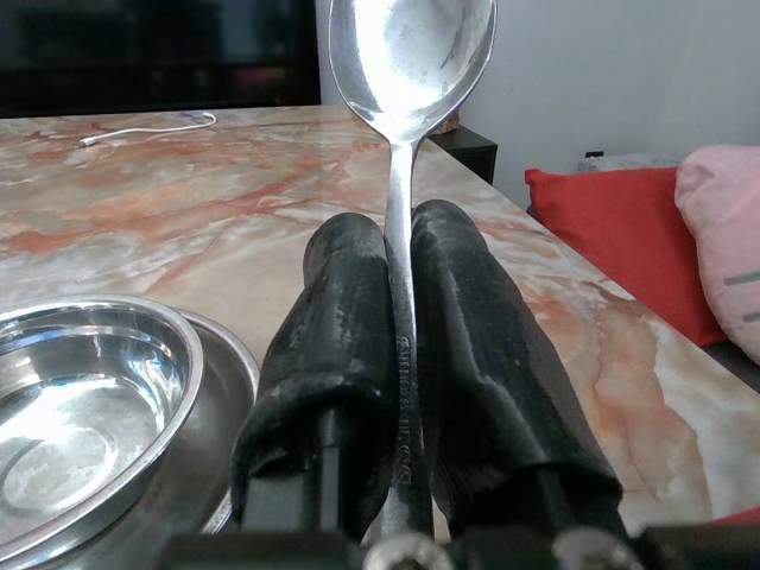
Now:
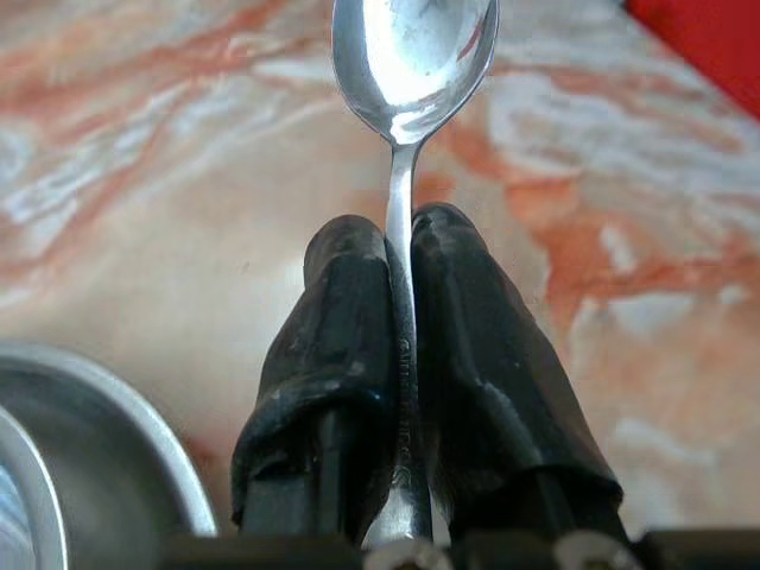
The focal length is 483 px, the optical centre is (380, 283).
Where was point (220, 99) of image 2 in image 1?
[253, 225]
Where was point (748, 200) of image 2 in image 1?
[557, 279]
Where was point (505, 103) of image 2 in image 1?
hidden
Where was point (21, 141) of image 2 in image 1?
[131, 241]
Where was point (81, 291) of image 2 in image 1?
[169, 307]
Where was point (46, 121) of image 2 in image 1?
[145, 232]
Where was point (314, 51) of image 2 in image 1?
[312, 204]
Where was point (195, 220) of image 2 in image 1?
[237, 278]
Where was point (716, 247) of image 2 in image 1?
[535, 298]
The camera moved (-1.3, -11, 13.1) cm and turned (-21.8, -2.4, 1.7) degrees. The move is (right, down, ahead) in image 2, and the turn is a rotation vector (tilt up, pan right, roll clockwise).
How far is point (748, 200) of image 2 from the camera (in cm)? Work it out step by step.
In image 1: (557, 279)
Lens distortion: small
Corrected for the turn = (557, 279) rotated by (21.8, 2.4, -1.7) degrees = (593, 77)
Shift in x = 593 - 748 = -155 px
Pixels from centre = 593 - 380 = 213 px
Depth = (focal length · move right - pixels from centre · move ahead) / shift = (483 · (-1.3) - 213 · 13.1) / (-155) = (-627.9 - 2790.3) / (-155) = -3418.2 / (-155) = 22.1 cm
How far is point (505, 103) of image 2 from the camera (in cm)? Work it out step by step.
In image 1: hidden, so can't triangulate
Depth by eye ≈ 26.8 cm
